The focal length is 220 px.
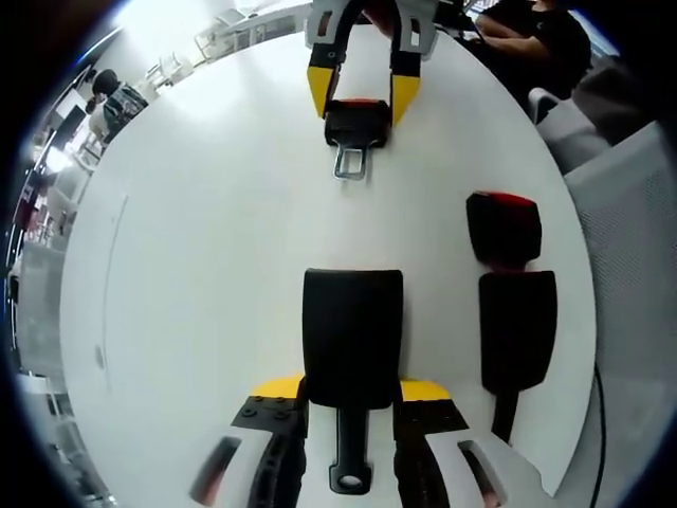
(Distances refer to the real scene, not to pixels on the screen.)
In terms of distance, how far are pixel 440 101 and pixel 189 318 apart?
314 millimetres

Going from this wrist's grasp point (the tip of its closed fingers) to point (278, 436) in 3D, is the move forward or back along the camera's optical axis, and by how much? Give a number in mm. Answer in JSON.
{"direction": "back", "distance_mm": 61}

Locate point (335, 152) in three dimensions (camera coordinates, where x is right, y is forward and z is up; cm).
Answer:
(-1.0, 16.4, 9.4)

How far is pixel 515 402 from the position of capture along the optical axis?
9.9 cm

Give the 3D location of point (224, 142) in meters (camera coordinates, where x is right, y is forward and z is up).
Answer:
(-0.130, 0.182, 0.134)

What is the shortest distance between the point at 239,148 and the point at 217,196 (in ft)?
0.180

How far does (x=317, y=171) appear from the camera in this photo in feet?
0.528

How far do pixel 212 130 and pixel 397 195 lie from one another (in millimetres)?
229

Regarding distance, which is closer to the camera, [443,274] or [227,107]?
[443,274]

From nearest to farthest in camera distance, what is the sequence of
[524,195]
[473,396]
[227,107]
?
[473,396], [524,195], [227,107]

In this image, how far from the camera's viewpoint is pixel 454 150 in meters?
0.156

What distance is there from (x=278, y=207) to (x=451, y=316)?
5.60 inches

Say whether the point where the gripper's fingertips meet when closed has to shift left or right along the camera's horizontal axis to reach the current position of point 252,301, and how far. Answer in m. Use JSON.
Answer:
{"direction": "left", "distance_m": 0.070}

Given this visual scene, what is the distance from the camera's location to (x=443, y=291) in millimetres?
134

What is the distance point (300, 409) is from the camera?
75 millimetres

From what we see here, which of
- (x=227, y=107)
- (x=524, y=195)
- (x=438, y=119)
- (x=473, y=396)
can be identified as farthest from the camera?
(x=227, y=107)

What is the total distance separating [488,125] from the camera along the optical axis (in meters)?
0.162

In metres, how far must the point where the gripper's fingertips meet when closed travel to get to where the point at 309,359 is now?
0.030

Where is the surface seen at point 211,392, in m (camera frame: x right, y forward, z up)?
(-0.107, 0.132, -0.095)

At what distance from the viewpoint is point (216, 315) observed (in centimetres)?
14.4

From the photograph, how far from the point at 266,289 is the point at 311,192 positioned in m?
0.077

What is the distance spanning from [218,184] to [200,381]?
0.170 meters

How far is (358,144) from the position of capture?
0.151 meters

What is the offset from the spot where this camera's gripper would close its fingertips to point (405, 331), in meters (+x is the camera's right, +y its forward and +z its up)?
(0.032, 0.016, 0.020)

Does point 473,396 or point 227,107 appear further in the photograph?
point 227,107

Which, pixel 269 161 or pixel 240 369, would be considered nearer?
pixel 240 369

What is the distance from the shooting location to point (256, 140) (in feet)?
0.580
